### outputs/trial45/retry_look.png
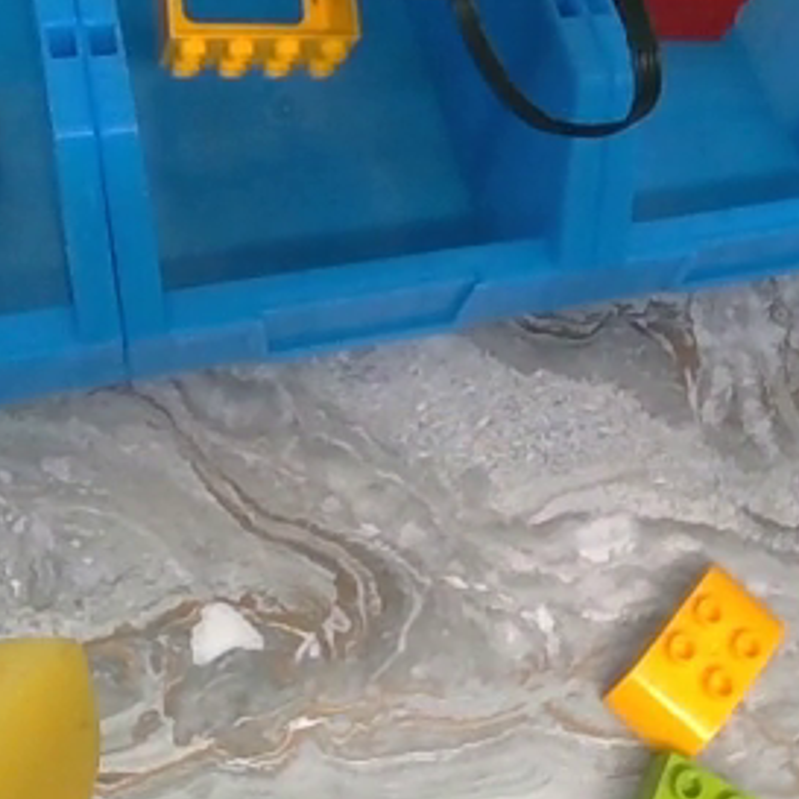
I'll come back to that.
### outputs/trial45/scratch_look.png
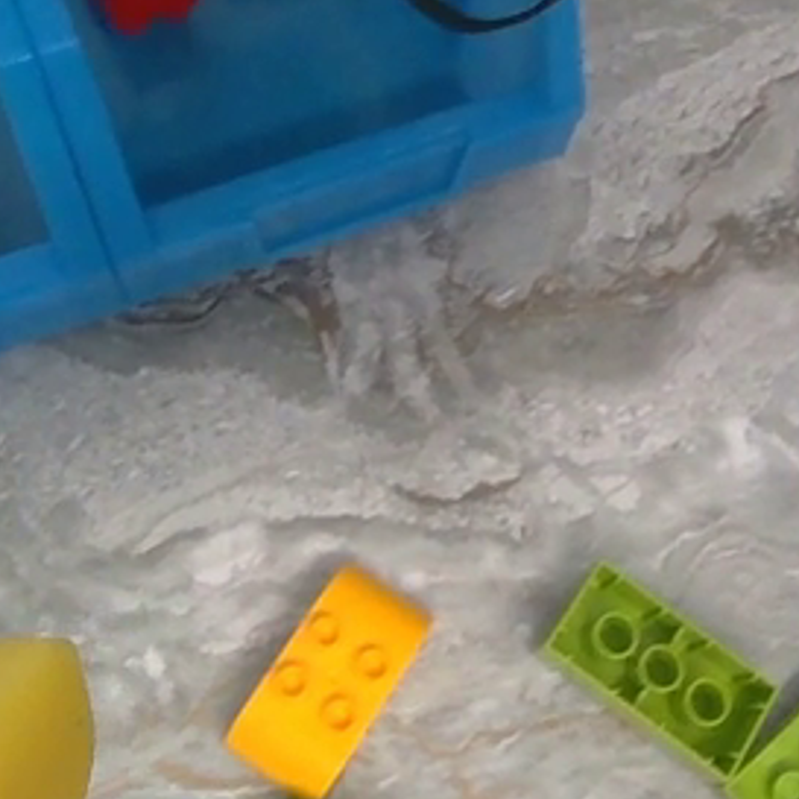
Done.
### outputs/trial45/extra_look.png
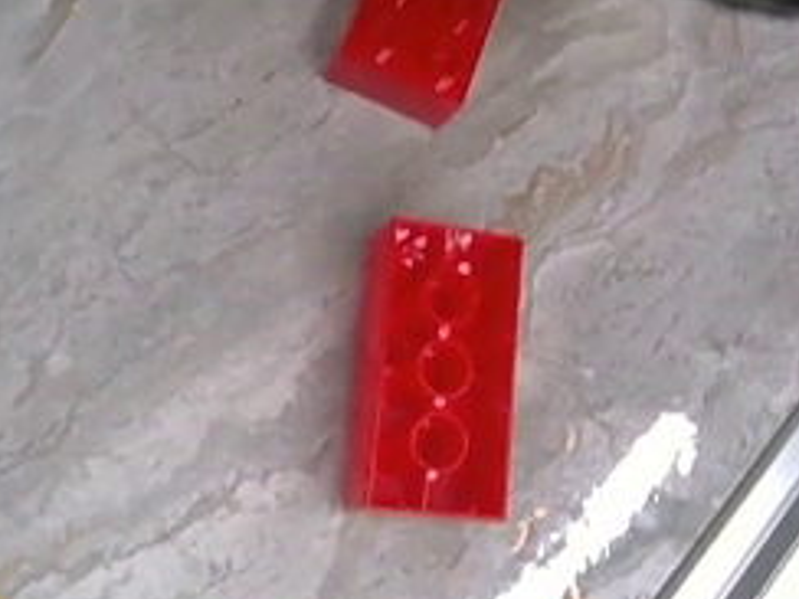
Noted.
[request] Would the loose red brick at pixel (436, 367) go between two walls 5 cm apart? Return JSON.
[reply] {"value": true}
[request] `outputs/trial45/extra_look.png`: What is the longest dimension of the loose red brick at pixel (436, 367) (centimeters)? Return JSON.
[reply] {"value_cm": 6.4}
